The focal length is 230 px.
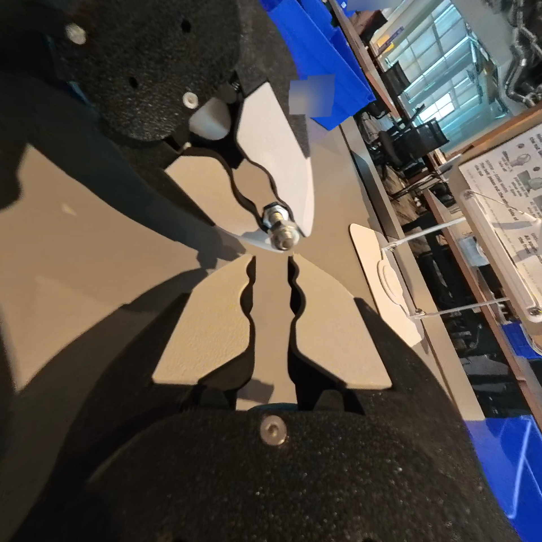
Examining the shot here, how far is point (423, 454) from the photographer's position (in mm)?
50

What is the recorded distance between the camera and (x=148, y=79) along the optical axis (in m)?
0.095

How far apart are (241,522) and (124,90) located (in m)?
0.144

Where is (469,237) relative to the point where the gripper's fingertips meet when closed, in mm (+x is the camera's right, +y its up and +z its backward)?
(1303, 212, -1350)

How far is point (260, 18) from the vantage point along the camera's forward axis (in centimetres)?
9.2

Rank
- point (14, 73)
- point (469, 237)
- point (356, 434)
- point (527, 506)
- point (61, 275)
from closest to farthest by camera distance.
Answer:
point (356, 434) → point (61, 275) → point (14, 73) → point (527, 506) → point (469, 237)

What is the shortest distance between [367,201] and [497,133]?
22.062 feet

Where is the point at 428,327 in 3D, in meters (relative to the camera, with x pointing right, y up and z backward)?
(0.335, -0.121, -0.486)

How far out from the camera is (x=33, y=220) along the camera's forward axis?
4.79 inches

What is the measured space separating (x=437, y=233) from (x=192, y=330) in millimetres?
1940

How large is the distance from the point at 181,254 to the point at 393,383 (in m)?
0.154

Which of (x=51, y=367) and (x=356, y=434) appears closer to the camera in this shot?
(x=356, y=434)

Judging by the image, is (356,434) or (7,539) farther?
(7,539)

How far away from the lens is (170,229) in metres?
0.173

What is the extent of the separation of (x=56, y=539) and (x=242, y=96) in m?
0.149

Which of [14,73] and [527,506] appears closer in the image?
[14,73]

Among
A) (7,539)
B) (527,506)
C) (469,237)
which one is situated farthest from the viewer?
(469,237)

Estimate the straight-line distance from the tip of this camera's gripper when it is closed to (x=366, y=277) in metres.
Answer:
0.272

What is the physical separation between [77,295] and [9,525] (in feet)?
0.296

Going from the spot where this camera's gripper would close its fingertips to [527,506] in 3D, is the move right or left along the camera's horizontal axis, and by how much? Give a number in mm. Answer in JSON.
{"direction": "right", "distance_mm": 334}

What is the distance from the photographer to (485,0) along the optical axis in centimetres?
455.4

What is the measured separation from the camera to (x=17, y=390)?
9.7cm

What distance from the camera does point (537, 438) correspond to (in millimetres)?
299

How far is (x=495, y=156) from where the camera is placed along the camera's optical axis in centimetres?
35.6

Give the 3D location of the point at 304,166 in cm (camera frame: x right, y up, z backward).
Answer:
(1.9, 5.9, -12.8)

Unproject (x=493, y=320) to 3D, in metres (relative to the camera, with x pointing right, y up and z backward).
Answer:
(1.262, -0.281, -1.291)

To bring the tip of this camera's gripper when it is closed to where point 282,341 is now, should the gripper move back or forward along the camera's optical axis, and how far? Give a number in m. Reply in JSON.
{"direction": "forward", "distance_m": 0.060}
